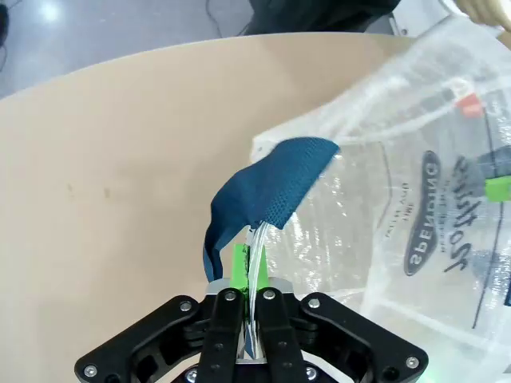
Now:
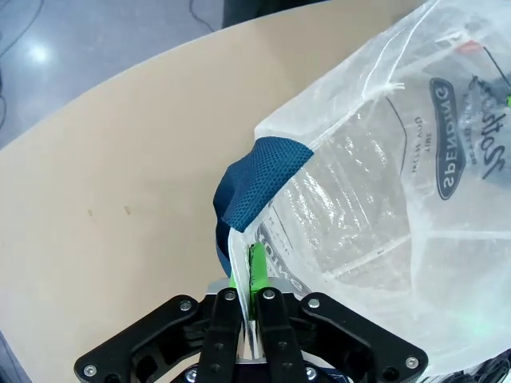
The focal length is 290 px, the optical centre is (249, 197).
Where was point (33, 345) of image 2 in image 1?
out of view
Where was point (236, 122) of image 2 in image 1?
[232, 131]
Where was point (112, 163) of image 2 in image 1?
[102, 143]
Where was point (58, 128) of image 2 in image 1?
[56, 95]
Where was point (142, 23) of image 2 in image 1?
[158, 8]
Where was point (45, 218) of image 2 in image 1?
[23, 182]
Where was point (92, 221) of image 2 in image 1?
[69, 196]
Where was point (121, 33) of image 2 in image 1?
[135, 13]
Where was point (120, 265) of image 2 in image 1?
[87, 246]
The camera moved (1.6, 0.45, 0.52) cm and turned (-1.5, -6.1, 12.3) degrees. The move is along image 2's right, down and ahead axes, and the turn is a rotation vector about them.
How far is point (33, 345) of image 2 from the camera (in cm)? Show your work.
Match in image 1: out of view, so can't triangulate
Estimated depth ≈ 34.8 cm
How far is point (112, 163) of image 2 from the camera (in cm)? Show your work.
Match in image 1: (102, 143)
Lens distortion: too large to triangulate
Estimated depth ≈ 38.1 cm
